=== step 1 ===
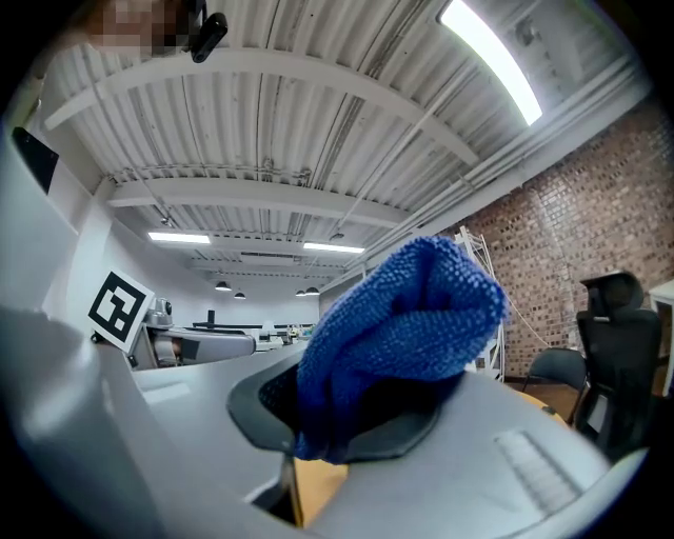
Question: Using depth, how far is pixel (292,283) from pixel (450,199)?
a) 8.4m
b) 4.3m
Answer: b

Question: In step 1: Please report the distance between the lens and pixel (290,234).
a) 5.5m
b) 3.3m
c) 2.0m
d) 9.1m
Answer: b

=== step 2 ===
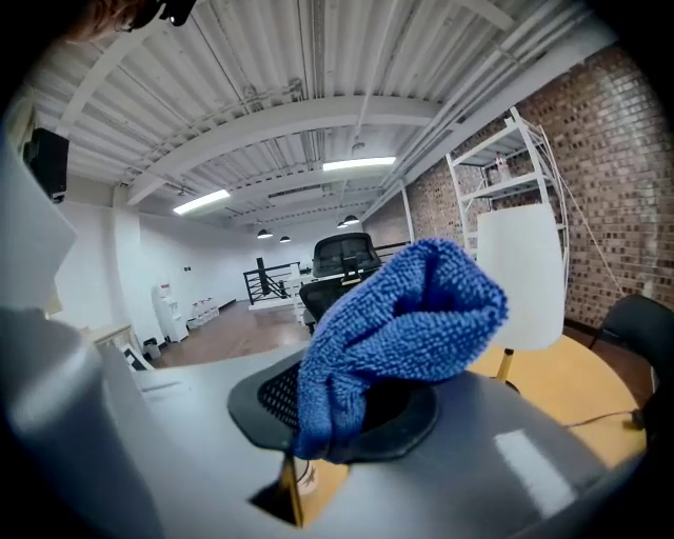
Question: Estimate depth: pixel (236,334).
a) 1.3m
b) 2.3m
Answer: b

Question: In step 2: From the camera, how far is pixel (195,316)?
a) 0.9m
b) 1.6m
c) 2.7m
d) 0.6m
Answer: c

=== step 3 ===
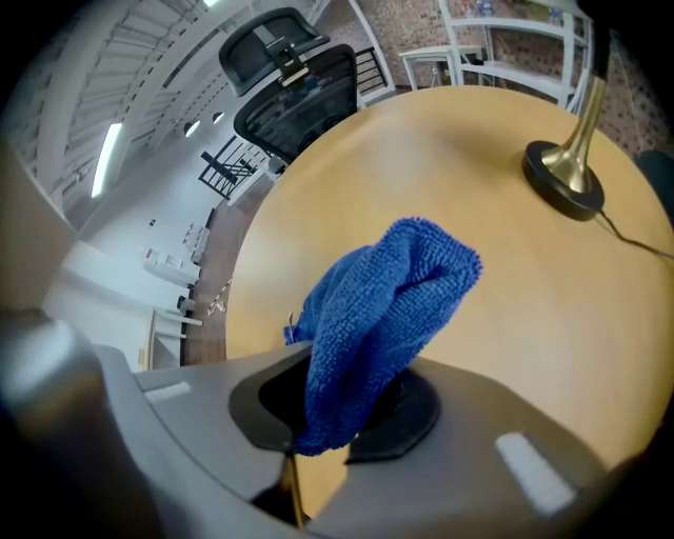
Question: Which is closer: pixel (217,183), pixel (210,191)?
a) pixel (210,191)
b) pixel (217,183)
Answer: b

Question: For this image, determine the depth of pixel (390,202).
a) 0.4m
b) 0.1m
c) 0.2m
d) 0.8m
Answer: c

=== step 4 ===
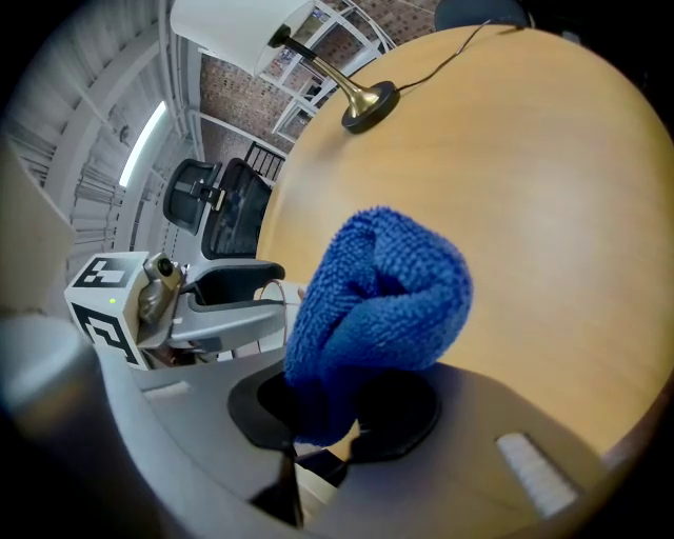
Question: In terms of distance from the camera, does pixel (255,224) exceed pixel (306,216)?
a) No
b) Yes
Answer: b

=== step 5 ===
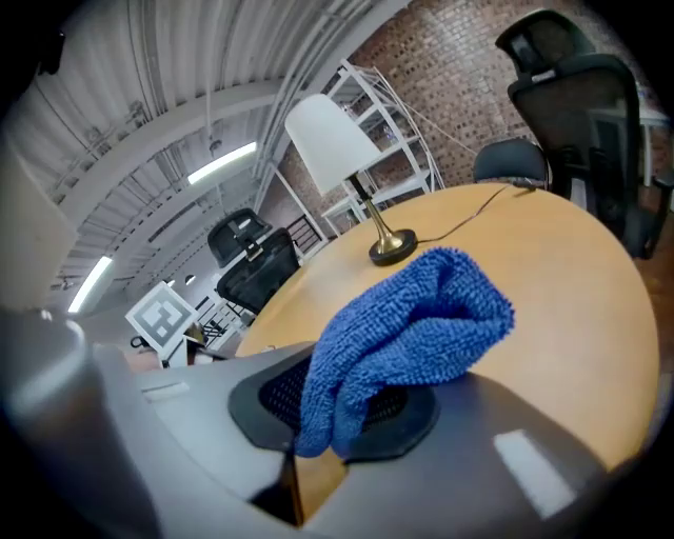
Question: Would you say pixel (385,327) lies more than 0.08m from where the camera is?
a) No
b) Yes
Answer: a

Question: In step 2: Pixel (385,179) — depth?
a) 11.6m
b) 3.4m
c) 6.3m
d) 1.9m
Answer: b

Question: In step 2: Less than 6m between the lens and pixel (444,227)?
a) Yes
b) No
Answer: a

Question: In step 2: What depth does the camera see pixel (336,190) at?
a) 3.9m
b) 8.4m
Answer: a

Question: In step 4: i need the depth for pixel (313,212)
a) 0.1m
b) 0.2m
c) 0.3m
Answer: c

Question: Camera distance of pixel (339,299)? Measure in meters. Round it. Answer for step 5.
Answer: 0.4m

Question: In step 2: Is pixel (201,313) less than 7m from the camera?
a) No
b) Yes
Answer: b

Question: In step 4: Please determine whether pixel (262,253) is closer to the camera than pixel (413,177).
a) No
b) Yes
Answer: a

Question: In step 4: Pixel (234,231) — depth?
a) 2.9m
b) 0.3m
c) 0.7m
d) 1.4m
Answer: c

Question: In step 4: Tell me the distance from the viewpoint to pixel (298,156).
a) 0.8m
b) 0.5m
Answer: b

